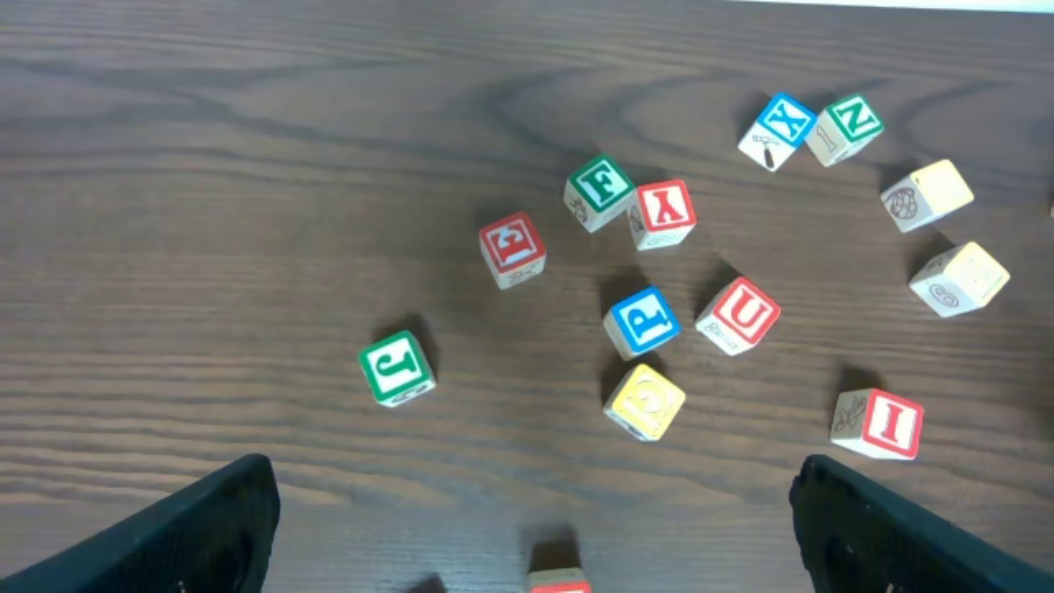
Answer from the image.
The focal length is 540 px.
What width must the gripper clear to close on the green-edged cube at (392,361)? Reply in plain English.
Maybe 0.032 metres.
How far from the block at (957,282) is the green-edged cube at (392,361)? Reply in plain English.
Straight line: 0.326 metres.
